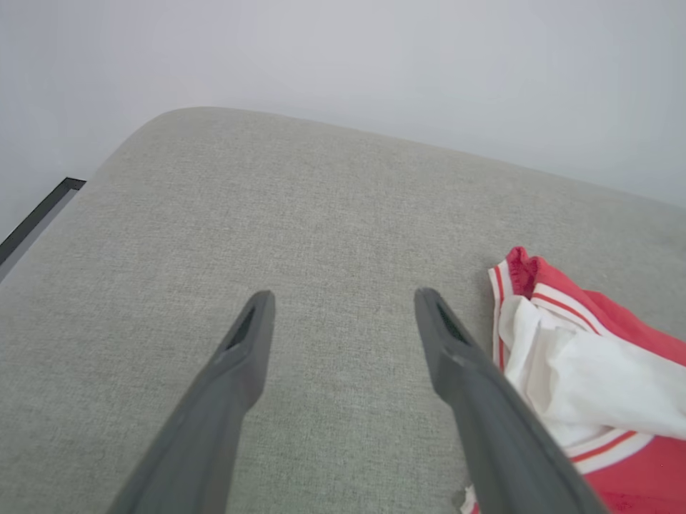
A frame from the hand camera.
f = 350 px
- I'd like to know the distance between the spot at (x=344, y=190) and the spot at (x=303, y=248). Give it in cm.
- ~7.8 centimetres.
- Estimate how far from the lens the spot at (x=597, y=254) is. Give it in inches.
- ~11.1 inches.
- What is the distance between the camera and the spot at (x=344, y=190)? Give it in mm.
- ~318 millimetres.
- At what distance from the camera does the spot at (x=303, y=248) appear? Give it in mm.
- ~270 millimetres.
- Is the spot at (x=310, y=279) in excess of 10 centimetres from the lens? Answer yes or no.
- Yes.
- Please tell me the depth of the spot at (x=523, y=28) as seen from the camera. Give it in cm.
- ~40.7 centimetres.
